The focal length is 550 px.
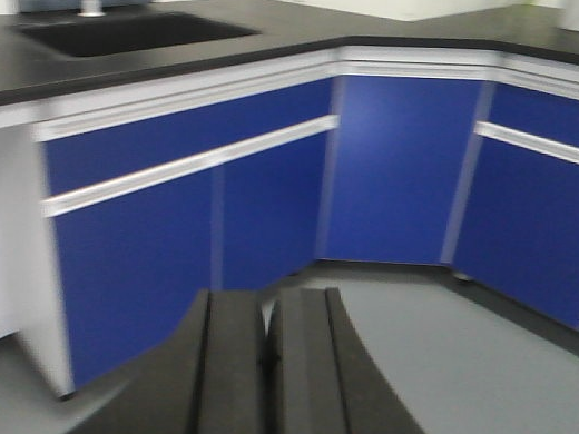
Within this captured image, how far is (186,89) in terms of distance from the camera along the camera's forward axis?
1061mm

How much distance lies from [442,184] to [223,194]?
2.128 feet

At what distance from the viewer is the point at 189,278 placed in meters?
1.29

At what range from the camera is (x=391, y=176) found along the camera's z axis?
154.2cm

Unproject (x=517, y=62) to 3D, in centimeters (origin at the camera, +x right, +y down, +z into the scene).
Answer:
(55.2, -37.6, 134.9)

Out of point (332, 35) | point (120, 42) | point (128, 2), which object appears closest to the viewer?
point (332, 35)

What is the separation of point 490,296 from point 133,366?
1.04 metres

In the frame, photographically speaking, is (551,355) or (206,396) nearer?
(206,396)

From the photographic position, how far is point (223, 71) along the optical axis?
3.623 ft

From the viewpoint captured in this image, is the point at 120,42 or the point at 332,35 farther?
the point at 120,42

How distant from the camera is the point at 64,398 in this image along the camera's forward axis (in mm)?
1243

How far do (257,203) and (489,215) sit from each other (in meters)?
0.65

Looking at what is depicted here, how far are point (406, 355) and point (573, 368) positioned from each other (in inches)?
16.33

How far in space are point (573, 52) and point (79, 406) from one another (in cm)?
137.0

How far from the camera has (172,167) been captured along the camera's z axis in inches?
44.12

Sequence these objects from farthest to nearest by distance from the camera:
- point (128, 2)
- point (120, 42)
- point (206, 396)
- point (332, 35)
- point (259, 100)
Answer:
point (128, 2), point (120, 42), point (332, 35), point (259, 100), point (206, 396)

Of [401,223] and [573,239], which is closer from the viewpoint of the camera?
[573,239]

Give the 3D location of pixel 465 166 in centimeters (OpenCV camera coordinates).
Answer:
(48.0, -13.9, 151.8)

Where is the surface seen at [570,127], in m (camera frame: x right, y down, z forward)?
(0.659, -0.212, 1.317)

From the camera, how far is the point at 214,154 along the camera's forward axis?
1188mm

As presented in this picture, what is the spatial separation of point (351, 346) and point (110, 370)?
1237 millimetres

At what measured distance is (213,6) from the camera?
64.45 inches

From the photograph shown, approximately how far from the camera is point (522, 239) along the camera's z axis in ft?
4.88
